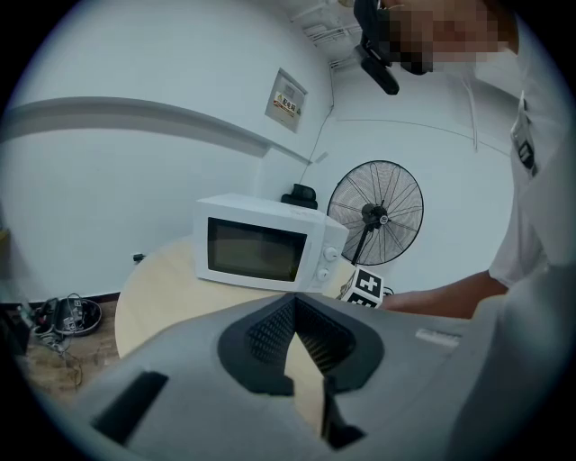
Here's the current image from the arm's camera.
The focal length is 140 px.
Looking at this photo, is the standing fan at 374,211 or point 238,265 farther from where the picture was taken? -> The standing fan at 374,211, I'd say.
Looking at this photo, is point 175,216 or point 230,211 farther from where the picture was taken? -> Point 175,216, I'd say.
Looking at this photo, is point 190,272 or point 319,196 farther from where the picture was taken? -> Point 319,196, I'd say.
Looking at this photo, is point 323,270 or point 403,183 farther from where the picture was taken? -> Point 403,183, I'd say.
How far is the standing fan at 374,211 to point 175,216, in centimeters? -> Roughly 153.1 centimeters.
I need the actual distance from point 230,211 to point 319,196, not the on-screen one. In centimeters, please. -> Just about 152.8 centimeters.
